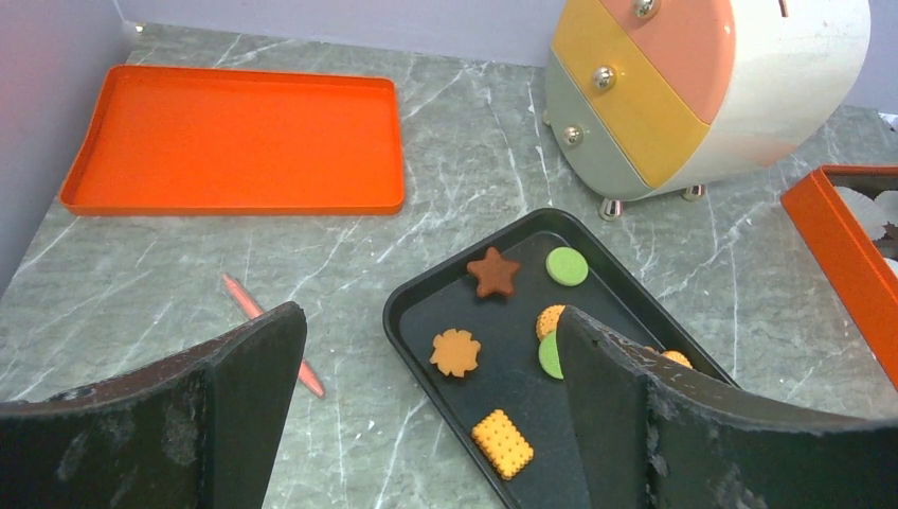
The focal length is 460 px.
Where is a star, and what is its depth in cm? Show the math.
Position in the image: (494, 269)
Endpoints: (468, 272), (516, 272)
Span in pixels = 516 - 468 = 48 px
Physical span ≈ 4.6 cm
Distance = focal length · physical span / span in pixels = 460 · 4.6 / 48 = 44.1 cm
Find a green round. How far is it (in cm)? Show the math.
Position in the image: (566, 262)
Endpoints: (546, 266), (588, 266)
Span in pixels = 588 - 546 = 42 px
Physical span ≈ 4.5 cm
Distance = focal length · physical span / span in pixels = 460 · 4.5 / 42 = 49.3 cm
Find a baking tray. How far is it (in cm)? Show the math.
Position in the image: (222, 142)
Endpoints: (85, 139), (400, 139)
Span in pixels = 400 - 85 = 315 px
Physical span ≈ 32.6 cm
Distance = focal length · physical span / span in pixels = 460 · 32.6 / 315 = 47.6 cm
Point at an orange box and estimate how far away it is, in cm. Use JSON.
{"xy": [859, 273], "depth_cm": 49.8}
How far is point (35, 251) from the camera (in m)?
0.403
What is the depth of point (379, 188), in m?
0.497
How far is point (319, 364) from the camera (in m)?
0.391
